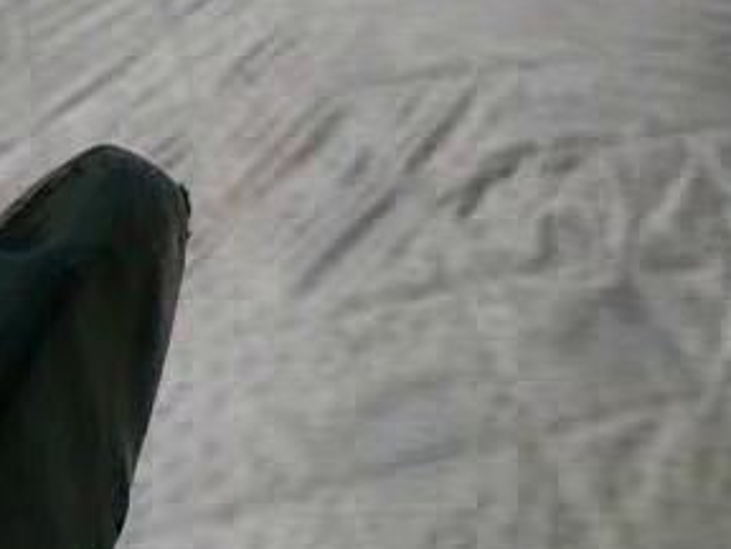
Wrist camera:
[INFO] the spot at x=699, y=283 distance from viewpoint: 21.9 inches
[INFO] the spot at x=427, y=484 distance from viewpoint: 18.3 inches
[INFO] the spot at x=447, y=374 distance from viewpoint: 20.0 inches
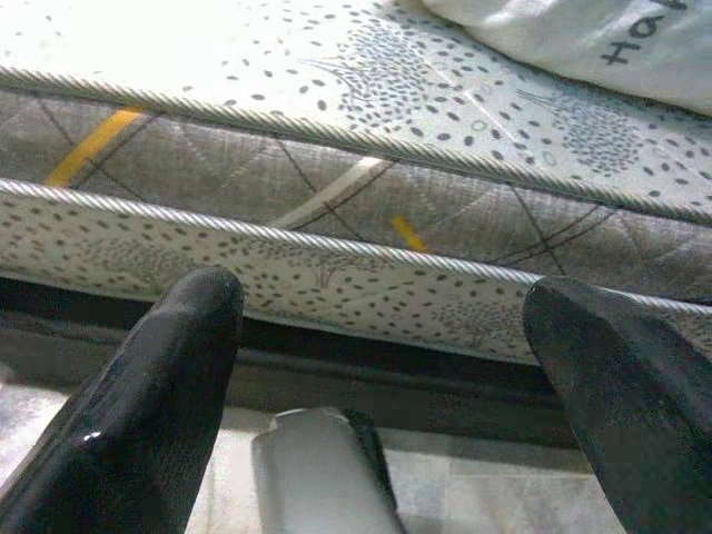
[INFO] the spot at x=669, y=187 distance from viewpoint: 11.7 inches
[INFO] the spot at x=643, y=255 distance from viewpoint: 11.5 inches
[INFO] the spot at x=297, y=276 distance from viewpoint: 13.2 inches
